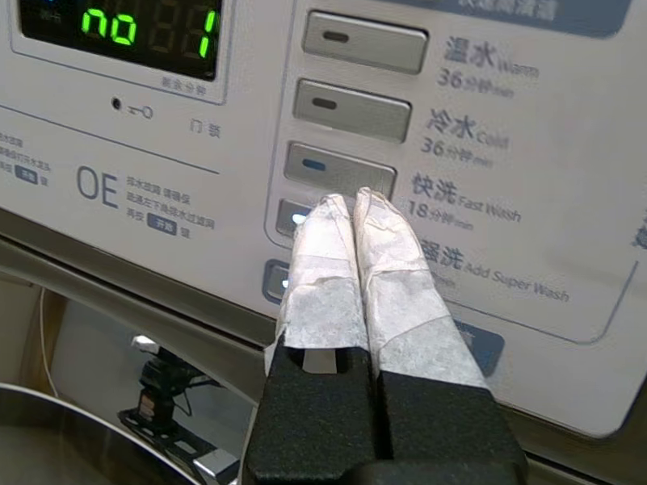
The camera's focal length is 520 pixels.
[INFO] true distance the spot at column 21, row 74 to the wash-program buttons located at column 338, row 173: 0.112 m
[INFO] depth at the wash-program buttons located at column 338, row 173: 0.141 m
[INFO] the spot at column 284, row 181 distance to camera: 0.147 m
